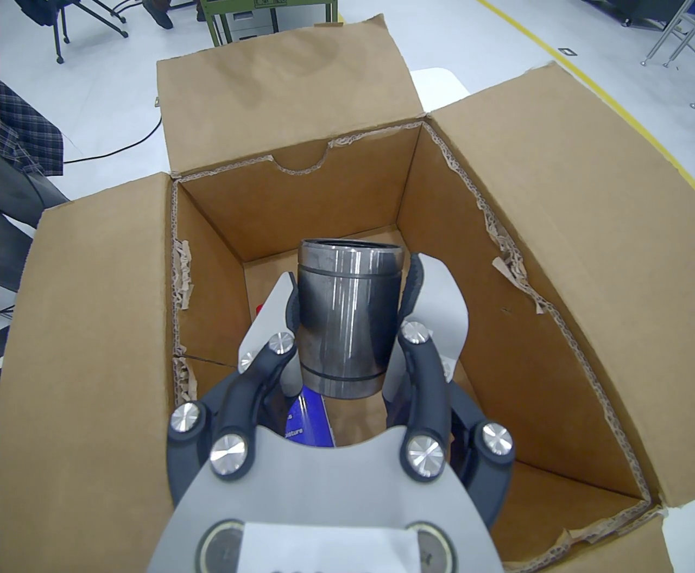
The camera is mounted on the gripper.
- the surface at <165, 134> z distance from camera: 209 mm
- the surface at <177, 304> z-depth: 166 mm
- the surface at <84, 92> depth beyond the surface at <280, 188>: 1196 mm
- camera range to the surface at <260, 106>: 215 mm
